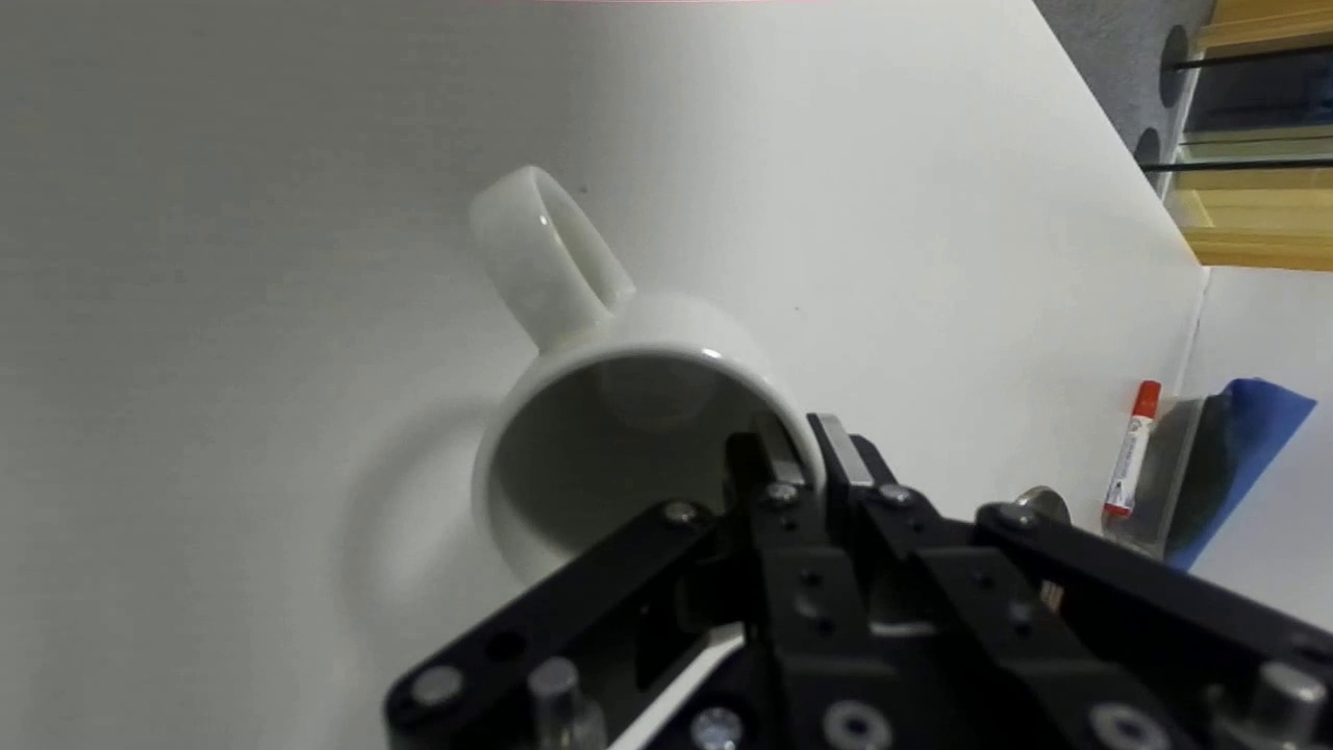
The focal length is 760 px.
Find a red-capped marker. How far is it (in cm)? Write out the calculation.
Position in the image: (1132, 448)
Edges: (1115, 519), (1152, 381)
Size in pixels = sqrt((1152 - 1115)**2 + (519 - 381)**2) = 143 px
Real size ~ 13.4 cm
Distance = focal length * real size / size in pixels = 760 * 13.4 / 143 = 71.2 cm
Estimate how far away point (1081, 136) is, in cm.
51.9
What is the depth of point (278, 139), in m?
0.197
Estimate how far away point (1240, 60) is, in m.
3.287
